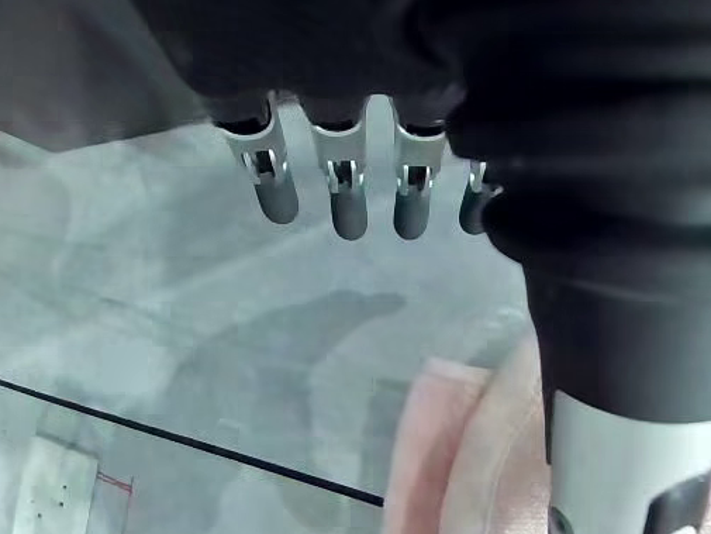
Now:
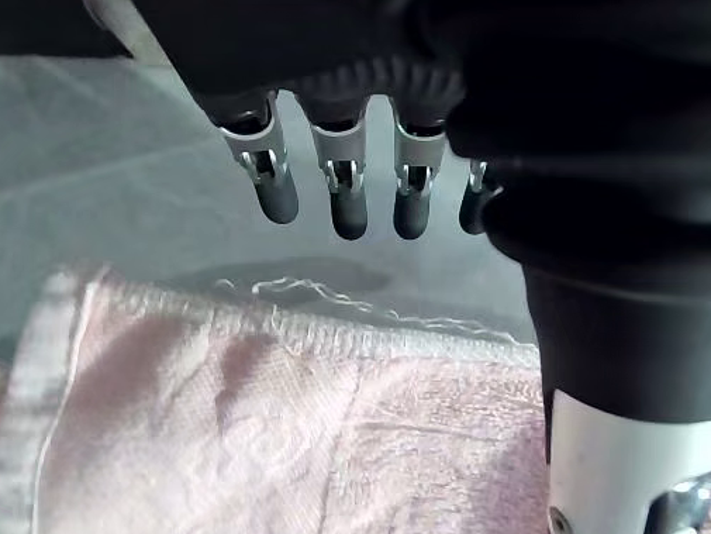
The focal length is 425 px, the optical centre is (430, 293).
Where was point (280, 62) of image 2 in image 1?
on the gripper
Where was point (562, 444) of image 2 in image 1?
on the gripper
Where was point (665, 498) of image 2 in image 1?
on the gripper
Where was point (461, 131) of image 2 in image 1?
on the gripper
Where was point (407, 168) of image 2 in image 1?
on the gripper
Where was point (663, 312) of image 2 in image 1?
on the gripper
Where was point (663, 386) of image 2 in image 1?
on the gripper
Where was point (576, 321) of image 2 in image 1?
on the gripper
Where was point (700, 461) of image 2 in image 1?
on the gripper
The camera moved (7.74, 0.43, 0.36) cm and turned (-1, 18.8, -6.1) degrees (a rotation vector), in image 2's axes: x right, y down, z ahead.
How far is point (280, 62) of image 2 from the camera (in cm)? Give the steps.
Match in image 1: it moves with the camera, so can't triangulate
Depth by eye ≈ 7.5 cm
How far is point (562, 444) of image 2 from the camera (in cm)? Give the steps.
Match in image 1: it moves with the camera, so can't triangulate
Depth by eye ≈ 8.9 cm
